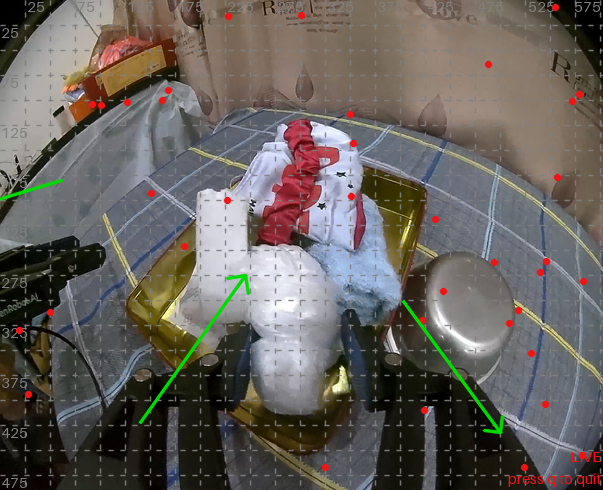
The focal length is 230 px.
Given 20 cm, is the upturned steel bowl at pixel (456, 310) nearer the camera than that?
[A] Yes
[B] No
A
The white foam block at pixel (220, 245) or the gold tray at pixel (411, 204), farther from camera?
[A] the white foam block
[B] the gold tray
B
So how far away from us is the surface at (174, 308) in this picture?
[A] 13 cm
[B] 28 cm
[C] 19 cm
C
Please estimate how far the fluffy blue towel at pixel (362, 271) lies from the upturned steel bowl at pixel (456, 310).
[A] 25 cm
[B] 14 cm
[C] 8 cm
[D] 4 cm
C
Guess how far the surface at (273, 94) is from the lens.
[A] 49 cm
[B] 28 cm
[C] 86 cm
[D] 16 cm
A
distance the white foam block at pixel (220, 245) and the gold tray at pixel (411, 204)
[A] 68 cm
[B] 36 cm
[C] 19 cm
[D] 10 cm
C
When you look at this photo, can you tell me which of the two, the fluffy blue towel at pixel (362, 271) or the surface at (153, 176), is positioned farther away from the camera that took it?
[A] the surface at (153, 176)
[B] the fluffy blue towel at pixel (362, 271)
A
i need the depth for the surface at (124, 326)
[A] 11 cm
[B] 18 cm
B
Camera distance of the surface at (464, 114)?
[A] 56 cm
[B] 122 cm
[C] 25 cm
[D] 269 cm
C
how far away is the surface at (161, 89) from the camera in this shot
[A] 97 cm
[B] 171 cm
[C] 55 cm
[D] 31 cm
C
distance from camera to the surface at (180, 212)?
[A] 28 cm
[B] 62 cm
A
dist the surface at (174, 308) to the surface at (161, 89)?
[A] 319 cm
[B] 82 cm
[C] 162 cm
B
